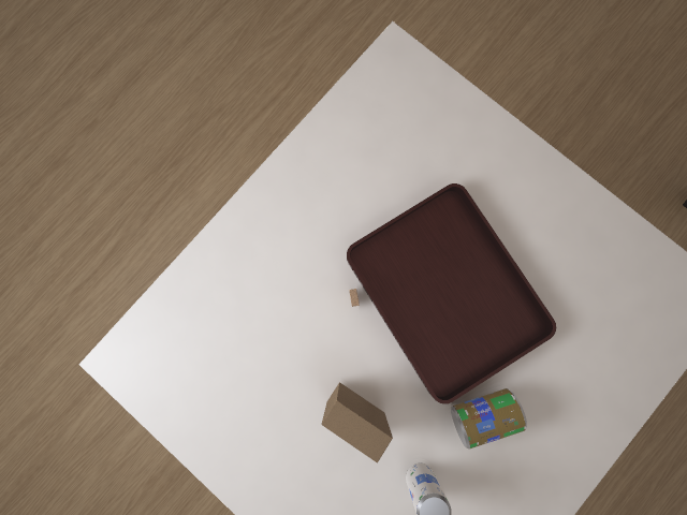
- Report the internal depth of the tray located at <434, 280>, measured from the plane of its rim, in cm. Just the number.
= 2.8
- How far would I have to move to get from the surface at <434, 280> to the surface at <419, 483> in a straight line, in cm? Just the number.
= 35.0
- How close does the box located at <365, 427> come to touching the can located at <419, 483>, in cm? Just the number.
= 9.1
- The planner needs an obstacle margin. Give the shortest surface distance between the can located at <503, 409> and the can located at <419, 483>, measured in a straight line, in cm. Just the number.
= 7.2
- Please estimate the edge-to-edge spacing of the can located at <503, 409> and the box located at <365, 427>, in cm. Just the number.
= 11.8
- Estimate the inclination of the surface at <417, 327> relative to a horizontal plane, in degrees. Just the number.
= 0
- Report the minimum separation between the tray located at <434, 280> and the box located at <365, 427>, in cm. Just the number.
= 8.9
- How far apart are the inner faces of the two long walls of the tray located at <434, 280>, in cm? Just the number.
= 25.0
